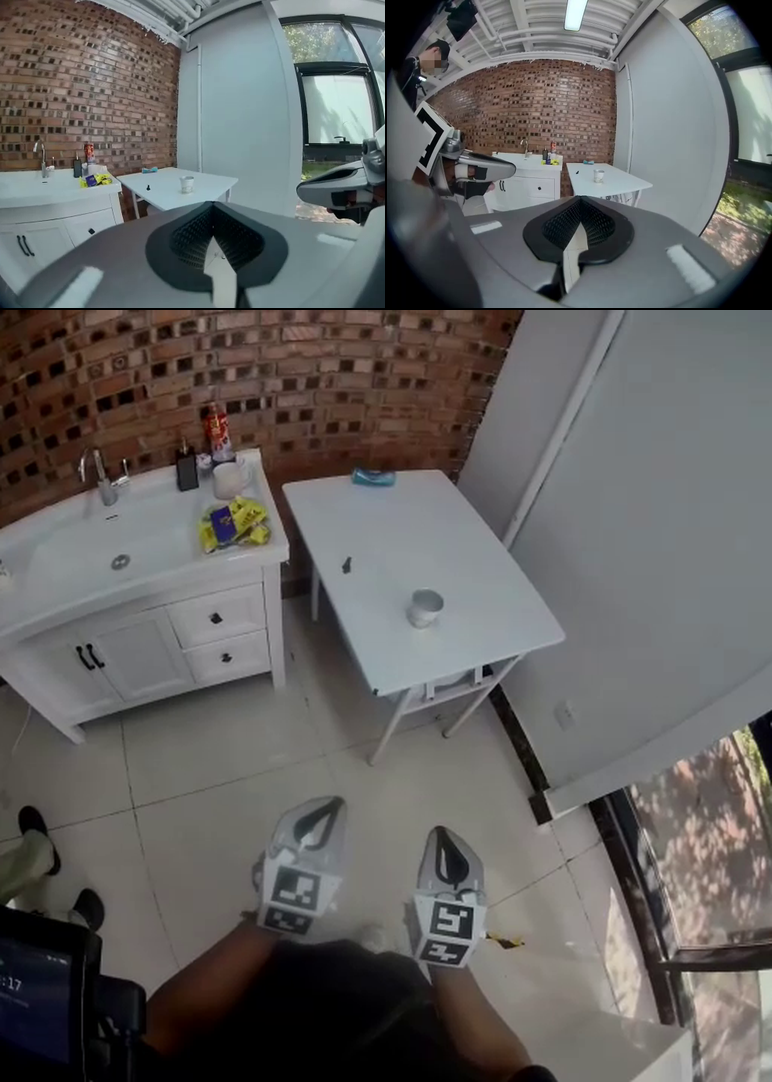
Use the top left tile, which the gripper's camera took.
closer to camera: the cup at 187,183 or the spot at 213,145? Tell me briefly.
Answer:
The cup at 187,183, by the look of it.
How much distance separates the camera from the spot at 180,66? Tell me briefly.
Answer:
Its depth is about 144.8 cm.
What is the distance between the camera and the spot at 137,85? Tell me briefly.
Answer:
It's 108.3 cm away.
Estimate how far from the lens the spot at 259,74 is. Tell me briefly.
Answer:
Around 78.7 cm.
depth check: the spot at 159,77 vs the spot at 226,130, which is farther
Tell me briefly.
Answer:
It's the spot at 159,77.
